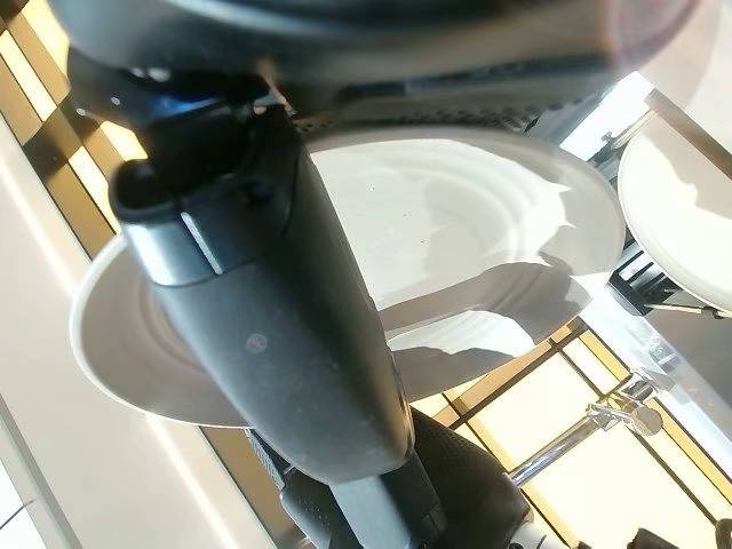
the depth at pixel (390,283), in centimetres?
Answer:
18.0 cm
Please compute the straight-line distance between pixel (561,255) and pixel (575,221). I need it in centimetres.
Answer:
2.7 cm
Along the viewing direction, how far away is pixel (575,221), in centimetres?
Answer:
13.1 cm
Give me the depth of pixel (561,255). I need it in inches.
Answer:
6.1 in
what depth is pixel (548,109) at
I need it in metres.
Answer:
0.069 m
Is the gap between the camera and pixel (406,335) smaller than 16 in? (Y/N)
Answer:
Y
